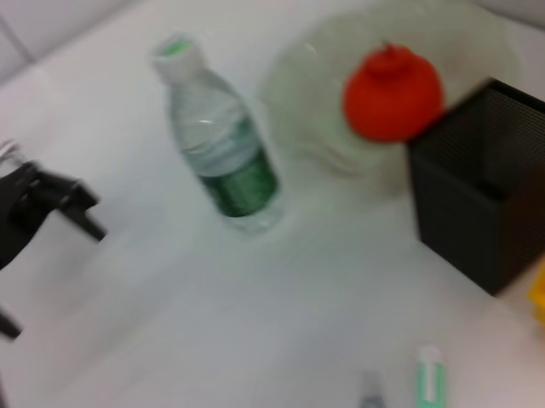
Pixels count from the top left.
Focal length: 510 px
**Question:** Edge to edge, how wide is the bottle at column 220, row 149? A rough figure will do.
**Answer:** ~6 centimeters

**Question:** What's the range from the camera to the bottle at column 220, row 149? A rough figure will do.
**Answer:** ~37 centimeters

**Question:** Could you estimate how far the art knife at column 429, row 374 is from the camera? A rough figure will do.
**Answer:** ~33 centimeters

**Question:** I want to know how far the bottle at column 220, row 149 is from the pen holder at column 481, row 195. A rough figure will do.
**Answer:** ~18 centimeters

